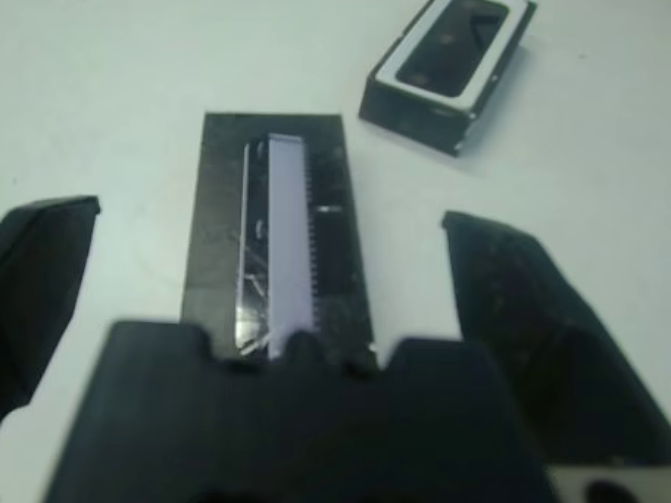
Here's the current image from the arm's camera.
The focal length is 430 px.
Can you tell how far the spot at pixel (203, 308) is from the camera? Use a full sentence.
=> From the look of it, the spot at pixel (203, 308) is 12 cm from the camera.
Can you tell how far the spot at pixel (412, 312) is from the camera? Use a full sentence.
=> From the look of it, the spot at pixel (412, 312) is 16 cm from the camera.
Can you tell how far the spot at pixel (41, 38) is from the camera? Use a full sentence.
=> From the look of it, the spot at pixel (41, 38) is 22 cm from the camera.
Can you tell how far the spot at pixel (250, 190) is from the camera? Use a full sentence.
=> From the look of it, the spot at pixel (250, 190) is 15 cm from the camera.
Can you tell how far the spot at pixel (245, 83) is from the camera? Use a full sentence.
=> From the look of it, the spot at pixel (245, 83) is 22 cm from the camera.
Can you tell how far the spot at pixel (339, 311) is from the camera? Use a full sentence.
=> From the look of it, the spot at pixel (339, 311) is 13 cm from the camera.
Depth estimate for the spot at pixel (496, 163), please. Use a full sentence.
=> The spot at pixel (496, 163) lies at roughly 21 cm from the camera.
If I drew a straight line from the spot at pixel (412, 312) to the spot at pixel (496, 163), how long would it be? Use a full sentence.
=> A straight line from the spot at pixel (412, 312) to the spot at pixel (496, 163) would be 9 cm long.
